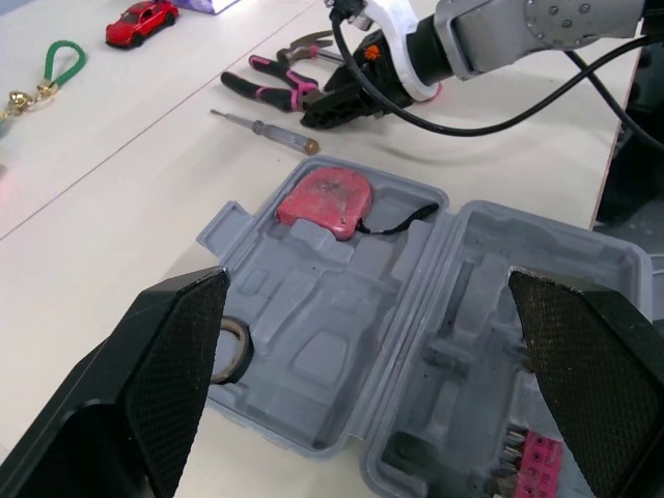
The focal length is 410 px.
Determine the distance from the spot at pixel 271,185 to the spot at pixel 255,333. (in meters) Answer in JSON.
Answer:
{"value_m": 0.147}
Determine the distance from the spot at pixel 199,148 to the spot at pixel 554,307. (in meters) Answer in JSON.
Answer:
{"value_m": 0.360}
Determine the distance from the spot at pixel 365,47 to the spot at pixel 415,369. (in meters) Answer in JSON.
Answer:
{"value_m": 0.250}
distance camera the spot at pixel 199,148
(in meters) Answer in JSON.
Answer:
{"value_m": 0.381}
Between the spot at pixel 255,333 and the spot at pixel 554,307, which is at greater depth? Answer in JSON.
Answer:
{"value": "spot at pixel 255,333"}
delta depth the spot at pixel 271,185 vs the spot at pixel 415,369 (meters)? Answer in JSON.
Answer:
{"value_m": 0.121}
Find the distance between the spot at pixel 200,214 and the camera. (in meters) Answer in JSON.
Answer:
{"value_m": 0.323}
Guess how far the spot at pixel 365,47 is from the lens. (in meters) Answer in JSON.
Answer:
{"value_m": 0.322}
